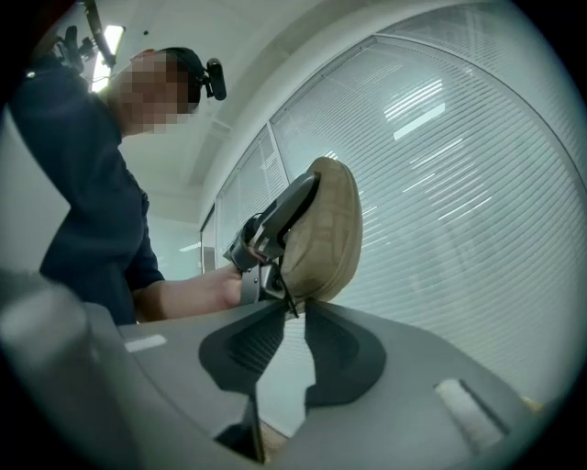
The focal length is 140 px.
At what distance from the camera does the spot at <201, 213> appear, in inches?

about 87.9 inches

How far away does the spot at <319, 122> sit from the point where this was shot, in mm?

about 629 millimeters

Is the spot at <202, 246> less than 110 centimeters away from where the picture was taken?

no

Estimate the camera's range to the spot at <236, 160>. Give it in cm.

about 132.0 centimeters

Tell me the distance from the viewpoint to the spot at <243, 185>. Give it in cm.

about 116.0 centimeters

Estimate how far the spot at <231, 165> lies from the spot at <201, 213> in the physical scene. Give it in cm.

about 136.2 centimeters

